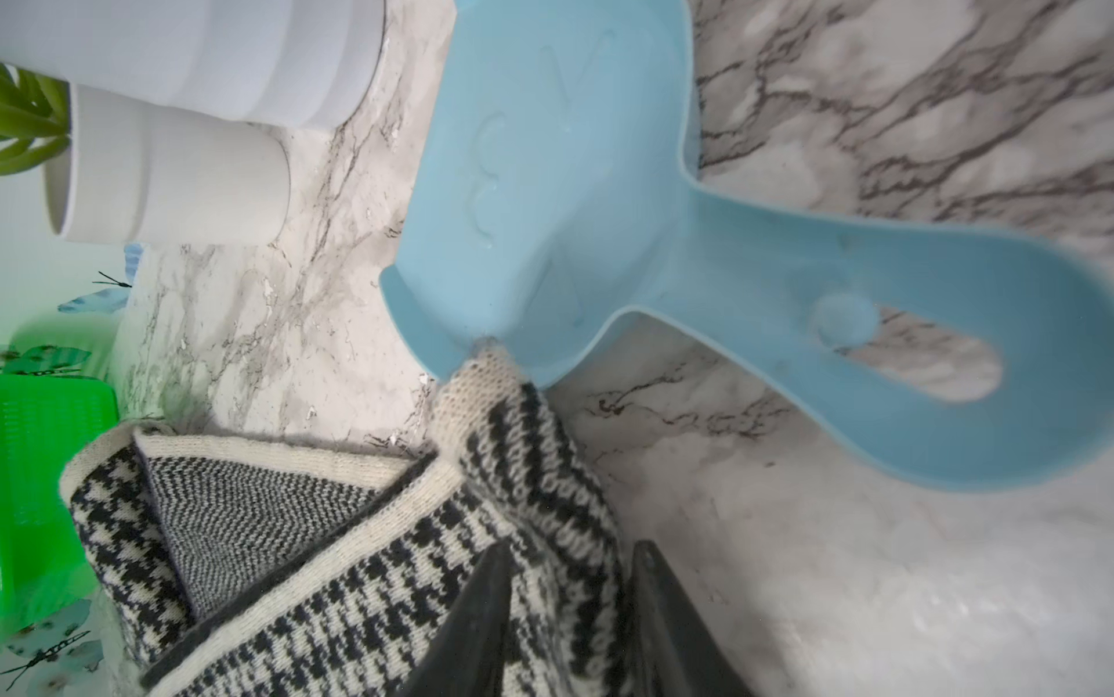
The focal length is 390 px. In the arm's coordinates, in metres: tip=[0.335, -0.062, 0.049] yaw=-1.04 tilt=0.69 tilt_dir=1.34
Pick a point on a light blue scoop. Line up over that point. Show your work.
Light blue scoop: at (566, 226)
Where the gripper would land: (628, 506)
Offset right in the image ≈ -0.022 m
Offset up in the image ≈ 0.091 m
Image right, in the arm's axes = (cos(yaw), sin(yaw)) = (cos(-1.04), sin(-1.04)) = (0.506, -0.862)
Image up, in the arm's axes = (-sin(yaw), cos(yaw)) = (0.862, 0.506)
Move = offset right · image right + offset up · image up = -0.022 · (0.506, -0.862) + 0.091 · (0.862, 0.506) = (0.067, 0.065) m
Goal = tip + move = (0.335, -0.062) + (0.067, 0.065) = (0.402, 0.003) m
Distance to move = √(0.067² + 0.065²) = 0.093 m
Lined up already (within 0.02 m)? 0.093 ≥ 0.02, so no
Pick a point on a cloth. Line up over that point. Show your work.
Cloth: at (296, 591)
Where the gripper would land: (628, 506)
Offset right in the image ≈ -0.176 m
Offset up in the image ≈ -0.072 m
Image right, in the arm's axes = (cos(yaw), sin(yaw)) = (cos(-1.04), sin(-1.04)) = (0.506, -0.862)
Image up, in the arm's axes = (-sin(yaw), cos(yaw)) = (0.862, 0.506)
Move = offset right · image right + offset up · image up = -0.176 · (0.506, -0.862) + (-0.072) · (0.862, 0.506) = (-0.151, 0.115) m
Goal = tip + move = (0.335, -0.062) + (-0.151, 0.115) = (0.184, 0.053) m
Distance to move = √((-0.151)² + 0.115²) = 0.190 m
Lined up already (within 0.02 m)? 0.190 ≥ 0.02, so no
